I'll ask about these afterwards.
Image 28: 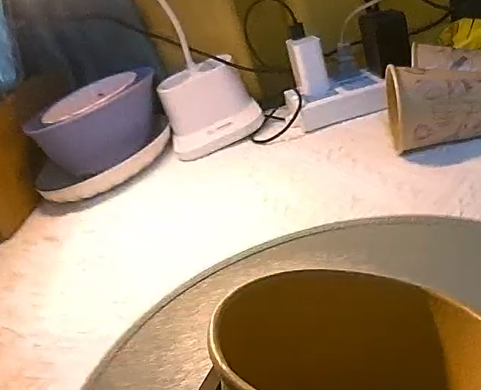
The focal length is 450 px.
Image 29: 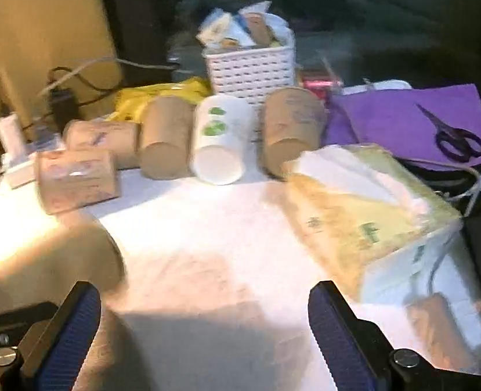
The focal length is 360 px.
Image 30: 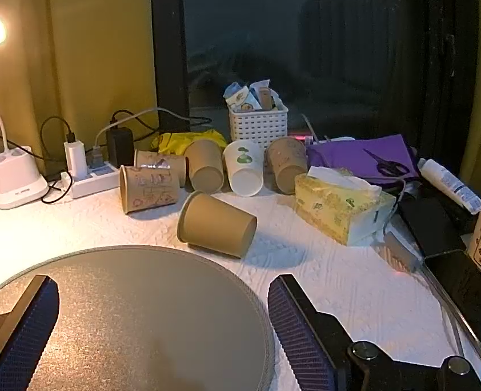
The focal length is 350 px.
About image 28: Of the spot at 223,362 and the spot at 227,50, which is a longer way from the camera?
It would be the spot at 227,50.
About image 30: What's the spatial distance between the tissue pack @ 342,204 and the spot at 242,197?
The distance is about 0.180m.
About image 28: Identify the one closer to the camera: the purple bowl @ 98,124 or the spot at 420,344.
The spot at 420,344 is nearer the lens.
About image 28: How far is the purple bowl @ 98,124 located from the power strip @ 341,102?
Straight line: 0.252m.
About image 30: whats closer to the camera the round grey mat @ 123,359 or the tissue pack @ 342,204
The round grey mat is closest.
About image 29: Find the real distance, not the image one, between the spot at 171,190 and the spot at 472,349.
Best guess: 0.314m.
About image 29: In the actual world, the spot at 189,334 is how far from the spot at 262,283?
Somewhere around 0.067m.
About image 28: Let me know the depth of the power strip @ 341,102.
The power strip @ 341,102 sits about 0.431m away.
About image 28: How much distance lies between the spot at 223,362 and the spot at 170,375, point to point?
Close to 0.163m.
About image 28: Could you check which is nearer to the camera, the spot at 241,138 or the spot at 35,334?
The spot at 35,334 is closer to the camera.
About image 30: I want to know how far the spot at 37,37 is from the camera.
Roughly 0.513m.
